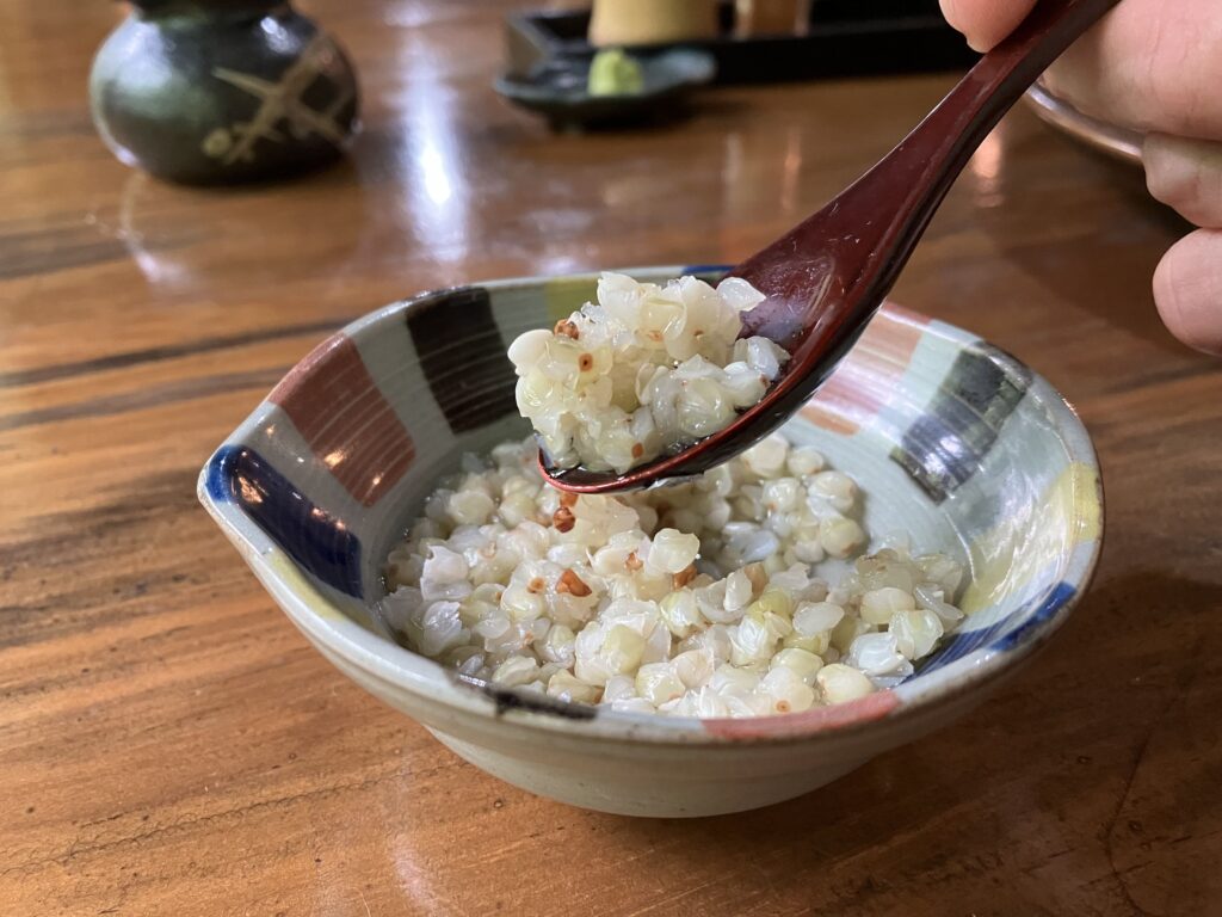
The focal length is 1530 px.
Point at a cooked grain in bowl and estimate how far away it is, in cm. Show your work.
Location: (666, 588)
Edges: (388, 572), (960, 611)
Apparent size = √((960 - 388)² + (611 - 572)²) = 573 px
Real size ≈ 7.9 cm
Depth = focal length × real size / apparent size = 1530 × 7.9 / 573 = 21.1 cm
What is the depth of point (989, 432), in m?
0.216
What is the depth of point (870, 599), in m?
0.205
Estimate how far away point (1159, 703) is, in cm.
20.6
